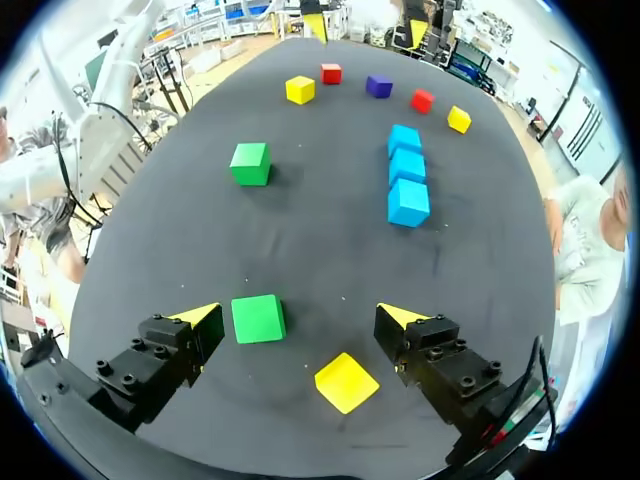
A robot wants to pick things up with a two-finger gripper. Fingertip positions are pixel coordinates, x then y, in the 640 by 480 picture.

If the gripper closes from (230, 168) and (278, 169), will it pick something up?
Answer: Yes

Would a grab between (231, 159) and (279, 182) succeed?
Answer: Yes

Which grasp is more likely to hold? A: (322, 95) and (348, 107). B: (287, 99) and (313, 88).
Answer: B

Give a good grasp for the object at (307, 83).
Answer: [[278, 98], [321, 90]]

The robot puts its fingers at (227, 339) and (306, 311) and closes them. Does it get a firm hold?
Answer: Yes

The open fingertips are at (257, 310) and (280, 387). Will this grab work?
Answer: No

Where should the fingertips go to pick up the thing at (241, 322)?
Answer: [[230, 323], [299, 315]]

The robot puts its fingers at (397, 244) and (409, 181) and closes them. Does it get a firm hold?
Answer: No

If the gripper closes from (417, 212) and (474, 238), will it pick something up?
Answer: No

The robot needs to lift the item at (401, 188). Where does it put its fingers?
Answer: [[367, 200], [437, 220]]

